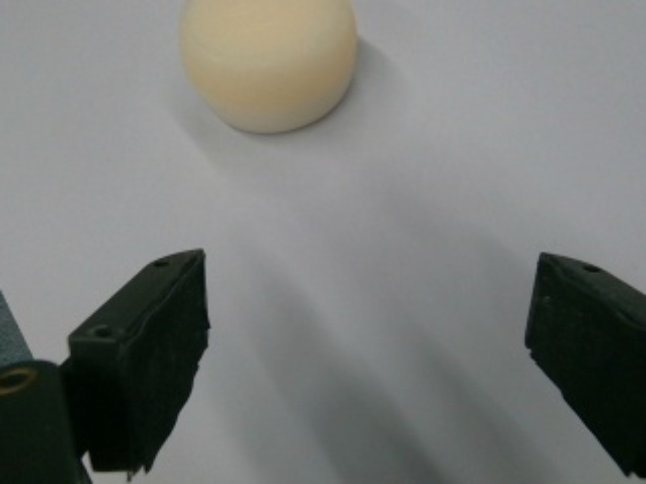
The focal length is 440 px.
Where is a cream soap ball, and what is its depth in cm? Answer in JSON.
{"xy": [267, 61], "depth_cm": 14.9}
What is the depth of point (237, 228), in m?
0.16
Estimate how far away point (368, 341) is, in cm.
14.1
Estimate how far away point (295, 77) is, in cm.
15.1
